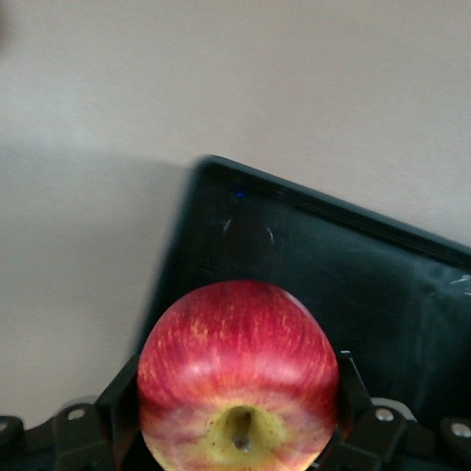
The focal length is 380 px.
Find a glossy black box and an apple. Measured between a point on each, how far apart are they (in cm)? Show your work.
Glossy black box: pixel (420, 313), depth ≈ 32.8 cm
Apple: pixel (238, 368), depth ≈ 12.1 cm
Gap across the image ≈ 14.5 cm
Depth gap = 32.8 − 12.1 = 20.7 cm
Straight-line distance = √(gap across the image² + depth gap²) = √(14.5² + 20.7²) = 25.3 cm
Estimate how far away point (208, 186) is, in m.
0.305
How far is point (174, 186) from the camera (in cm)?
30.6
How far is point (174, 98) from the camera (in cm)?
29.6
